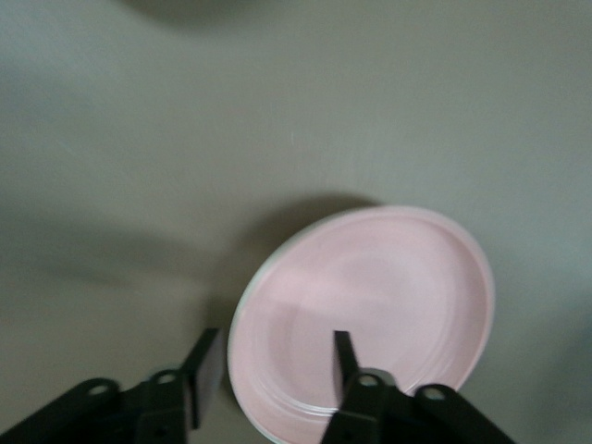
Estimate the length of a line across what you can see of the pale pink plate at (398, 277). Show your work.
Actual size ≈ 19.3 cm
Edges: (229, 367), (488, 265)
Apparent size = √((488 - 229)² + (367 - 265)²) = 278 px
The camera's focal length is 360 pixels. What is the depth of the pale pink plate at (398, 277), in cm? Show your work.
Depth = focal length · actual size / apparent size = 360 · 19.3 / 278 = 25.0 cm
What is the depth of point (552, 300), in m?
0.32
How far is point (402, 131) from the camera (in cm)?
25.3
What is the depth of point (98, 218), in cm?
21.5
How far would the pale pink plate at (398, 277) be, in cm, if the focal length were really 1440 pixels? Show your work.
Depth = focal length · actual size / apparent size = 1440 · 19.3 / 278 = 100.0 cm
